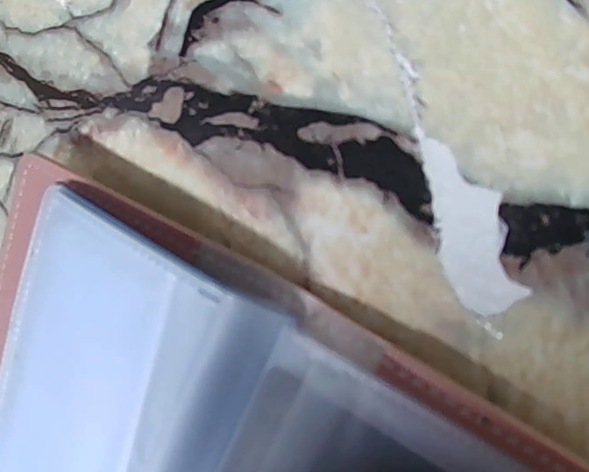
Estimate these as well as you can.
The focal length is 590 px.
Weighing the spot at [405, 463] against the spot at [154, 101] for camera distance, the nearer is the spot at [405, 463].
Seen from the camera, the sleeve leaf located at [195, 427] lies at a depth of 101 millimetres.
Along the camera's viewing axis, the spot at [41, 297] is 134 millimetres out.
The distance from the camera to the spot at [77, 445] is 125 millimetres.
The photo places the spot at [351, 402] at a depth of 88 millimetres.
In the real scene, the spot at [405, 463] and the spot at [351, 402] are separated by 13 millimetres, point to point.
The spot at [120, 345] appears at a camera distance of 119 millimetres.
